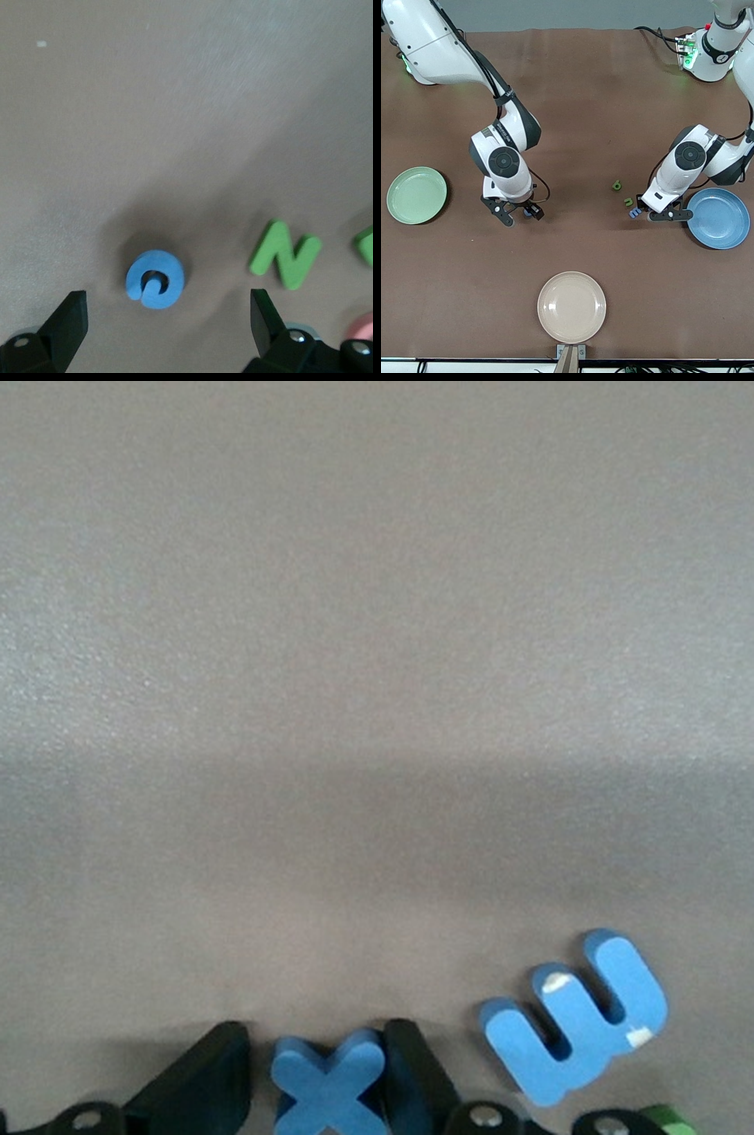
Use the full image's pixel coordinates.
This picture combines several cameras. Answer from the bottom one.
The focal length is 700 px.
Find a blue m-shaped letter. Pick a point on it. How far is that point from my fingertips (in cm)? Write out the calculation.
Where the fingertips would meet: pixel (314, 1084), depth ~ 16.4 cm
Blue m-shaped letter: pixel (572, 1017), depth ~ 14.8 cm
Ahead = object depth - fingertip depth = 14.8 - 16.4 = -1.6 cm
Right of the fingertips ~ 5.6 cm
Down from the fingertips ~ -2.1 cm
Straight-line distance = sqrt(ahead**2 + right**2 + down**2) = sqrt((-1.6)**2 + 5.6**2 + (-2.1)**2) = 6.2 cm
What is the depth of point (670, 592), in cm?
14.7
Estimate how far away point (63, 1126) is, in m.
0.109
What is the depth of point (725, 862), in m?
0.152
